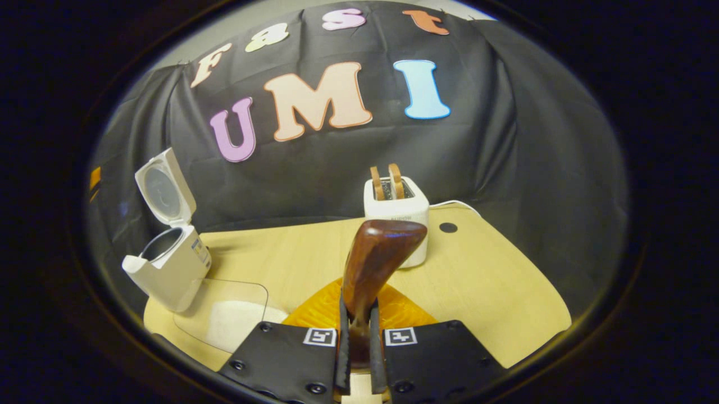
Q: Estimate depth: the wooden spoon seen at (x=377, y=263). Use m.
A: 0.079m
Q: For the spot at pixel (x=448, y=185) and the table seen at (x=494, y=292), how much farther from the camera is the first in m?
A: 0.378m
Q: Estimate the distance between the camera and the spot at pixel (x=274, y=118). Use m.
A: 0.570m
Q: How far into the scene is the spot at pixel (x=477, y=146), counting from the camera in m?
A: 0.552m
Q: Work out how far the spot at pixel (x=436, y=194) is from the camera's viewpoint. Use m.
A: 0.647m
